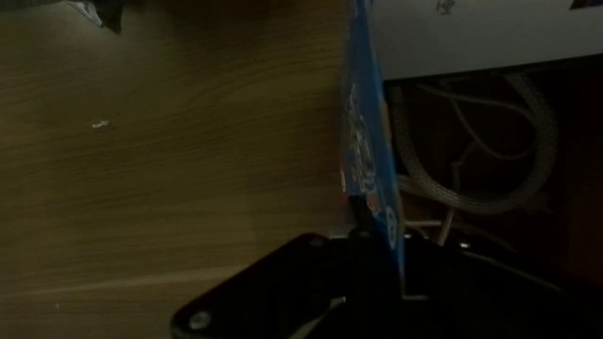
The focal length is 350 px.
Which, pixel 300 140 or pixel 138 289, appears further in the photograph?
pixel 138 289

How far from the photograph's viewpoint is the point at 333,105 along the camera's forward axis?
1.066 ft

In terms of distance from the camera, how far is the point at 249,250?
35.8cm

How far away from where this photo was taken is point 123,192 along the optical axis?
359 millimetres

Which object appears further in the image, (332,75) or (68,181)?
(68,181)

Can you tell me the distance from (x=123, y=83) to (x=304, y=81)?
17.7 centimetres

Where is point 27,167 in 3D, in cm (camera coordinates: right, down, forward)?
(-29.0, -0.4, 36.3)

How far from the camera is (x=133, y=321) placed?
1.271 feet

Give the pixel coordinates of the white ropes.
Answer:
[476,204]

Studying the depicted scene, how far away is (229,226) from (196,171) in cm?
6.5

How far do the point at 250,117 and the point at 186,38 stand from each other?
0.09 metres

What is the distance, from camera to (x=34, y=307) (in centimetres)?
39.6

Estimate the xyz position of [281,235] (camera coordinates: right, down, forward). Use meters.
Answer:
(-0.023, 0.066, 0.352)

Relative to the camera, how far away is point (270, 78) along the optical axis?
1.069 ft

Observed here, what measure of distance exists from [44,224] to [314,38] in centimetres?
34.6

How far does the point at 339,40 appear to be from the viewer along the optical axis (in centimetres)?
31.5

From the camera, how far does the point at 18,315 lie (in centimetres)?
39.9

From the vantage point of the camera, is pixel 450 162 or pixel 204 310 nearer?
pixel 204 310
